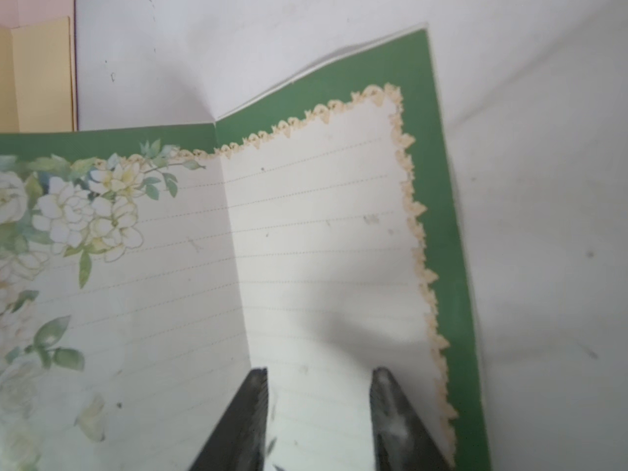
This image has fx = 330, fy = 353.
Relative to the camera, the green letter paper at pixel (316, 235) sits at a depth of 4.2 inches.
Relative to the camera, pixel (37, 307) sits at a depth of 3.9 inches.
Relative to the camera, pixel (135, 50) sits at a depth of 6.0 inches.
Relative to the camera, pixel (438, 72) sits at a depth of 3.0 inches.
Relative to the camera, pixel (541, 300) sits at a depth of 2.9 inches.
